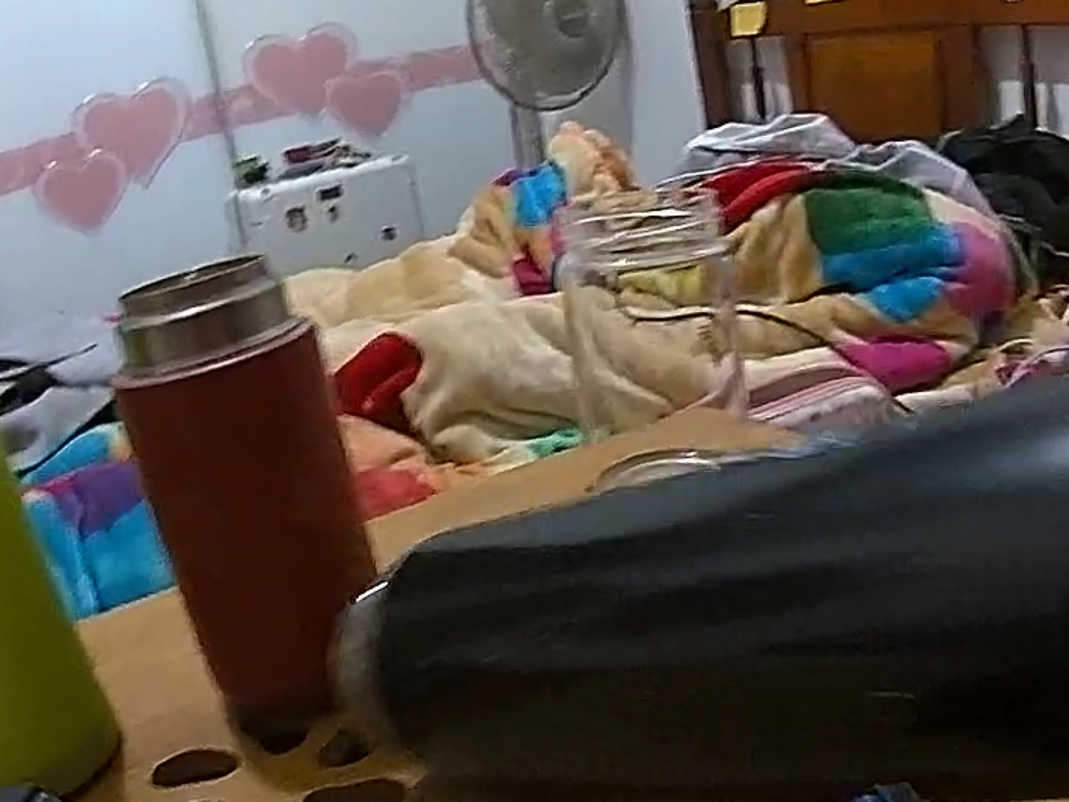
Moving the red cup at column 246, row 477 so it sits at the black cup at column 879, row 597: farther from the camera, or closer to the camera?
closer
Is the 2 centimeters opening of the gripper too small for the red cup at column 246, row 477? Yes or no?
yes
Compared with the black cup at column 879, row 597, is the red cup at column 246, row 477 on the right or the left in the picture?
left
